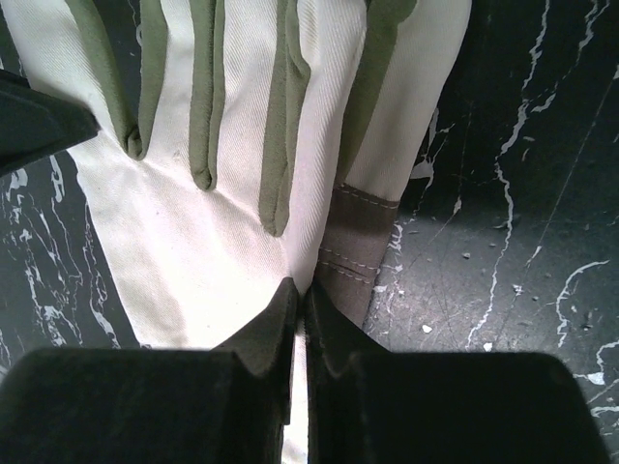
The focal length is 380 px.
1. Report the point-to-point distance between point (176, 219) and point (567, 210). (Unit: millimetres) Just the number.
154
2. Report the point-to-point distance between point (432, 303) and point (181, 323). (Unit: millimetres) Just the number.
125
3. Report the point-to-point distance between point (415, 305) and point (545, 278). (Unit: millimetres) Just the number.
54
4. please estimate depth for point (415, 305)
(Unit: millimetres) Just the number.
175
